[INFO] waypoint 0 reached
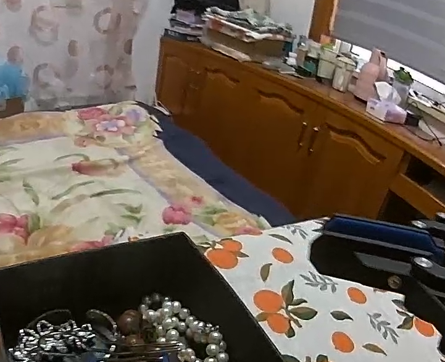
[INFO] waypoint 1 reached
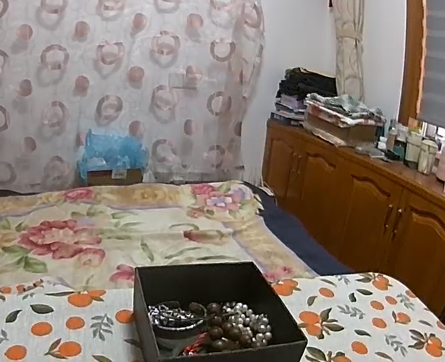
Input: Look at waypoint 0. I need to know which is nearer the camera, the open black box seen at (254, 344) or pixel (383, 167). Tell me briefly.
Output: The open black box seen at (254, 344) is closest.
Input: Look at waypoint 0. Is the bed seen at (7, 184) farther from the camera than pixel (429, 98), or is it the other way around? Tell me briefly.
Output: That's pixel (429, 98).
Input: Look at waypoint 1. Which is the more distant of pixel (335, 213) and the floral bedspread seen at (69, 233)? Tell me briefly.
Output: Pixel (335, 213) is the farther one.
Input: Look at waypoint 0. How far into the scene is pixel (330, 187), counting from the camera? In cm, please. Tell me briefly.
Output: 143 cm from the camera.
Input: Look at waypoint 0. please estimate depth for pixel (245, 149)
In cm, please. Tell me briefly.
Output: About 178 cm.
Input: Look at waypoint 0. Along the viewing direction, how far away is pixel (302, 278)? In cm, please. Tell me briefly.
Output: Depth: 32 cm.
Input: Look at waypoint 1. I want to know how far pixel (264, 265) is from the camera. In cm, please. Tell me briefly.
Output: I'd estimate 108 cm.
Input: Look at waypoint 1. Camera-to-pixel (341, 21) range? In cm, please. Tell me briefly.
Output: Estimated at 210 cm.
